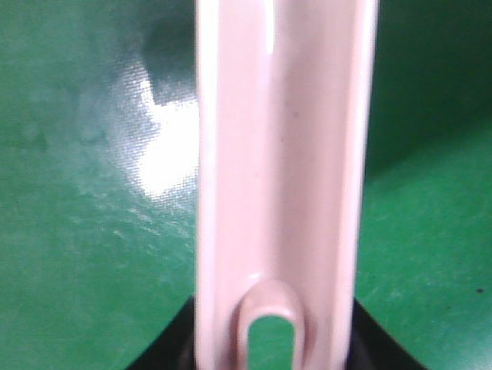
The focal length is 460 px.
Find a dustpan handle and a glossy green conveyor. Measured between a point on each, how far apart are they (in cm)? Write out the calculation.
Dustpan handle: pixel (284, 65), depth ≈ 11.0 cm
Glossy green conveyor: pixel (470, 264), depth ≈ 18.7 cm
Offset in the image plane ≈ 9.5 cm
Depth offset = 18.7 − 11.0 = 7.7 cm
Distance = √(offset in the image plane² + depth offset²) = √(9.5² + 7.7²) = 12.2 cm
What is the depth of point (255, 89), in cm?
10.9
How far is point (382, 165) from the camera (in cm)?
17.0
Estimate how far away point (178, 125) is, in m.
0.167
